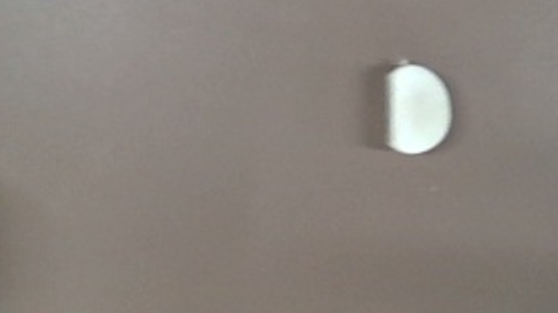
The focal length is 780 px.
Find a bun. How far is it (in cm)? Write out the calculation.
Pixel: (422, 110)
Edge pixels: (417, 65), (417, 154)
Apparent span = 154 − 65 = 89 px
Real span ≈ 6.4 cm
Depth = focal length × real span / apparent span = 780 × 6.4 / 89 = 56.1 cm
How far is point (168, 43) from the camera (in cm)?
59.2
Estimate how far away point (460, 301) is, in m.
0.60
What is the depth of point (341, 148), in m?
0.59
